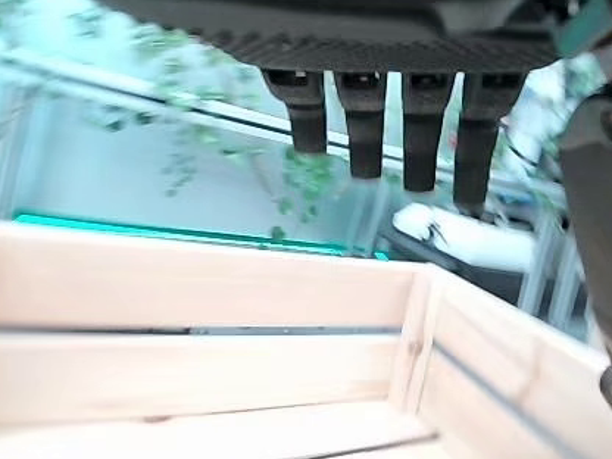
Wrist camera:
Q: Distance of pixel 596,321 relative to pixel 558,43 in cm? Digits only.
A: 5
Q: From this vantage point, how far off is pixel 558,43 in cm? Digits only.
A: 6
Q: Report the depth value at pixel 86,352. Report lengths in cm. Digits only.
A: 34
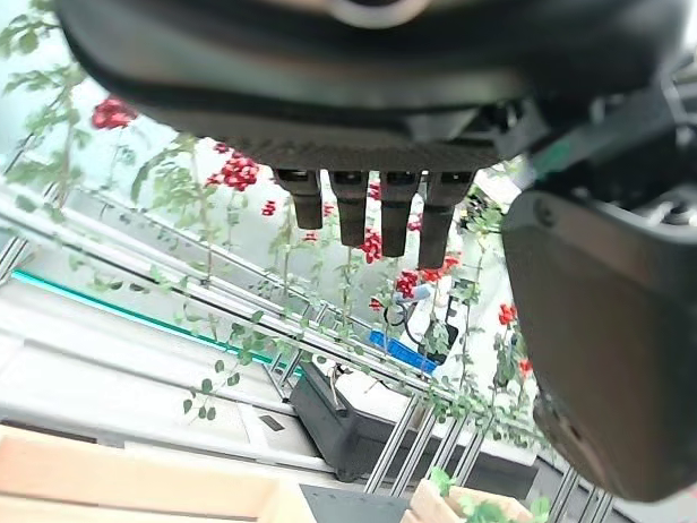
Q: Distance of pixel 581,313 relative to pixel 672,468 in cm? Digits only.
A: 5
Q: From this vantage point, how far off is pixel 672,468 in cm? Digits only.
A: 9
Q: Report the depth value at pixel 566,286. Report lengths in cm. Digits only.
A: 9
